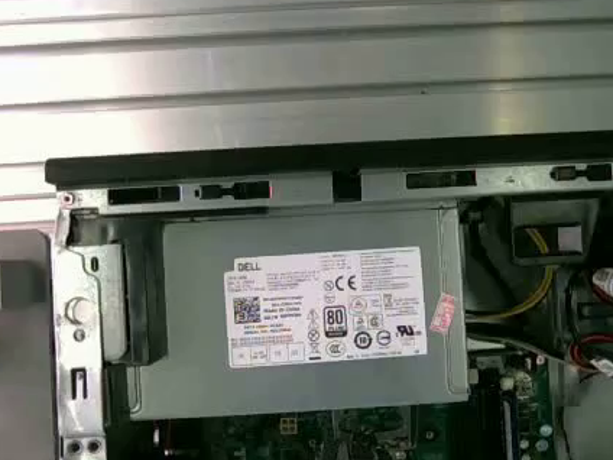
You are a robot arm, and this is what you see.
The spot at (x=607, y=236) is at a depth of 32 cm.
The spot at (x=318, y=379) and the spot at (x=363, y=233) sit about 6 cm from each other.
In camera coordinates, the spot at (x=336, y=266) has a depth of 22 cm.
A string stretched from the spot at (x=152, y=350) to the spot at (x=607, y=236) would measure 25 cm.
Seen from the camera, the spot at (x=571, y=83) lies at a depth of 39 cm.
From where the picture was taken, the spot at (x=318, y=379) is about 22 cm away.
